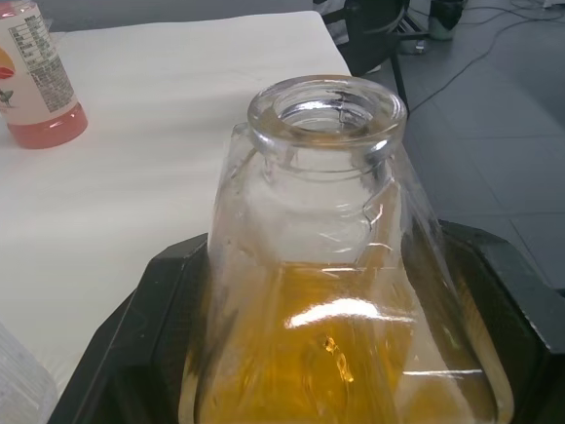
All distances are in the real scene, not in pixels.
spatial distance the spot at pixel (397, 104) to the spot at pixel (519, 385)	0.063 meters
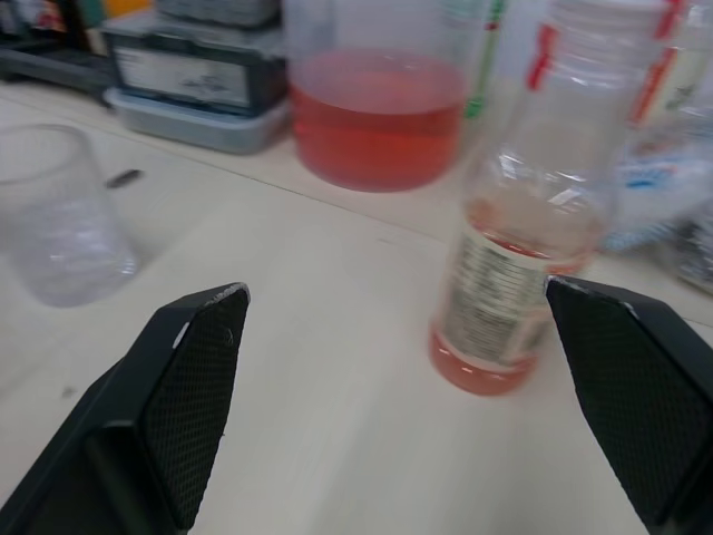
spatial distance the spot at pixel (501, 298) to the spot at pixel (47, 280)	0.263 meters
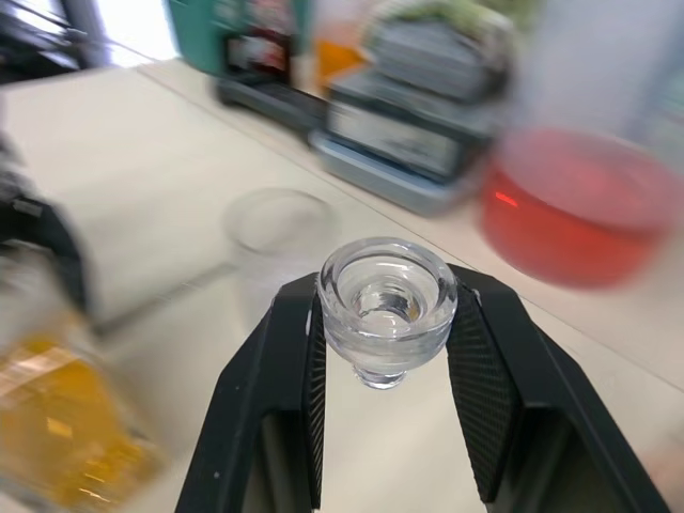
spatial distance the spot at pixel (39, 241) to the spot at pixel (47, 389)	0.066 meters
